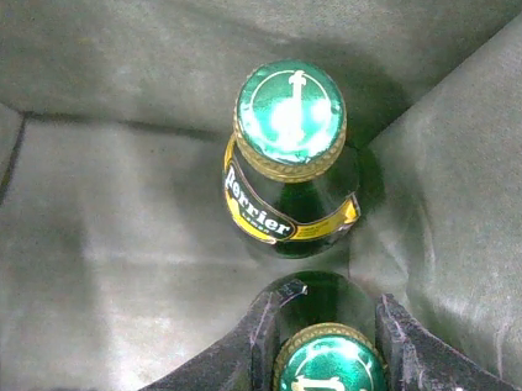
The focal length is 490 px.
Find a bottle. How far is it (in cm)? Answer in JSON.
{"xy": [291, 169], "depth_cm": 11.6}
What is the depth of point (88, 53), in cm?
19.4
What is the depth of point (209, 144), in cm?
29.4
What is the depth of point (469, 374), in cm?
8.4
